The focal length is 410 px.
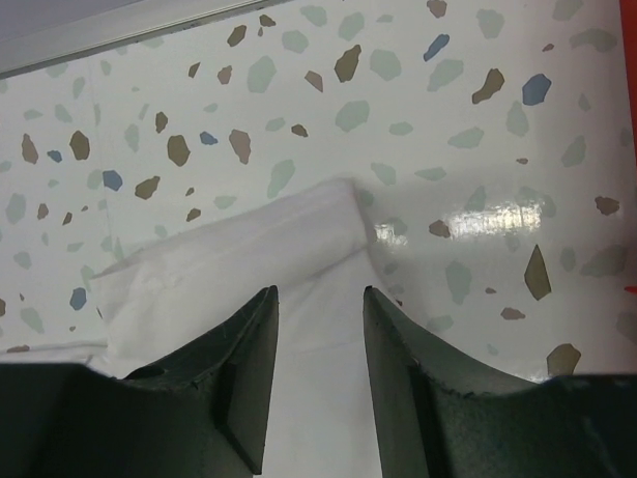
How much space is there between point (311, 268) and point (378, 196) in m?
0.05

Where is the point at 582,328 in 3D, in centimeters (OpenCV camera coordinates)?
(13.0, 4.4, 19.7)

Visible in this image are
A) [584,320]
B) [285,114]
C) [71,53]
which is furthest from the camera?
[71,53]

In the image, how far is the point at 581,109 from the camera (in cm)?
19.5

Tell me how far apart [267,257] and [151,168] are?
93 mm

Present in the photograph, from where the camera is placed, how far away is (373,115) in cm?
21.8

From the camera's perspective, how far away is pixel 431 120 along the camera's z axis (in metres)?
0.21

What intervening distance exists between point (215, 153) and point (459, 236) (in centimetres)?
14.4

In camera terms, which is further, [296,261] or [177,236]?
[177,236]

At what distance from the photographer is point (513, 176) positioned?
203 millimetres

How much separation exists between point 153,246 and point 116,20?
0.14m

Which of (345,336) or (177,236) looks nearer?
(345,336)

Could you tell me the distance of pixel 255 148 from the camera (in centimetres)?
23.4

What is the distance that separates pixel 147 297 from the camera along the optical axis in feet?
0.81

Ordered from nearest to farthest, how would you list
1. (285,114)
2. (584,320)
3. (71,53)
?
(584,320), (285,114), (71,53)

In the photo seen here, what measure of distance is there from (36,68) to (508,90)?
28.9cm

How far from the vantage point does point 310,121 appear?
22.6cm

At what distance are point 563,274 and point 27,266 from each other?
0.33 m

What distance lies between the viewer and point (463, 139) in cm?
20.8

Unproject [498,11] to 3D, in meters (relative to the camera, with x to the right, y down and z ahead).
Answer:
(0.090, -0.113, 0.203)

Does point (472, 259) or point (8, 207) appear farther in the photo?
point (8, 207)

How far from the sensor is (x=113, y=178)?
256mm

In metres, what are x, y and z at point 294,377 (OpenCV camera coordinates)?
(-0.014, 0.080, 0.232)
